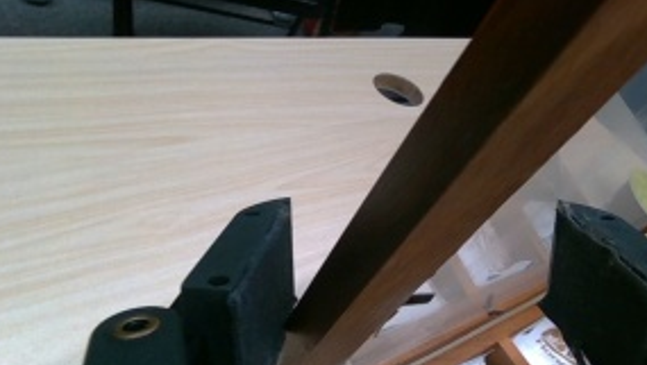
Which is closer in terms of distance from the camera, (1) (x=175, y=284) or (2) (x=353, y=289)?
(2) (x=353, y=289)

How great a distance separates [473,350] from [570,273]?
0.473 feet

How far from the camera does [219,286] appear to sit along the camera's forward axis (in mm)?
68

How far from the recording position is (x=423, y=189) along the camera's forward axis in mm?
65

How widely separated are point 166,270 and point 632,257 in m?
0.229

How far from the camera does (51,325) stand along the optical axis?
0.222m

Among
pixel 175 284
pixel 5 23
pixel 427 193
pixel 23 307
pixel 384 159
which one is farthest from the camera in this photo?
pixel 5 23

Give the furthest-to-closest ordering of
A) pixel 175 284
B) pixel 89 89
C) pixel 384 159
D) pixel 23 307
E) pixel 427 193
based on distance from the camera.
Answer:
pixel 384 159 → pixel 89 89 → pixel 175 284 → pixel 23 307 → pixel 427 193

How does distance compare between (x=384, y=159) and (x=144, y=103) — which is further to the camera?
(x=384, y=159)

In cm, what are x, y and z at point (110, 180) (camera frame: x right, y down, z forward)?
(-11.7, -0.1, 28.8)

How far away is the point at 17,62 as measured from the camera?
1.106 feet

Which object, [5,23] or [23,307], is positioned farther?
[5,23]

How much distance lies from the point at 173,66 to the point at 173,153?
0.094 meters

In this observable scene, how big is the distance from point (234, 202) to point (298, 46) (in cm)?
20.8

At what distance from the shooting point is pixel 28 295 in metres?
0.229

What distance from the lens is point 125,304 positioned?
23.7 centimetres

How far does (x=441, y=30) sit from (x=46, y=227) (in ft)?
5.047

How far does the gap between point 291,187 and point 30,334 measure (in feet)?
0.523

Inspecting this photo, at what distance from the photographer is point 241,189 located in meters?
0.310

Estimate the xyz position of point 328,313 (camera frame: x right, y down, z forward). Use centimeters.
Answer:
(0.1, 2.2, 8.3)

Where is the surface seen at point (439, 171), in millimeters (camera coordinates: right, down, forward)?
(15, -1, 63)

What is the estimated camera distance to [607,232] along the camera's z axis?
71 mm

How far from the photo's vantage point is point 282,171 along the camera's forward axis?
331mm
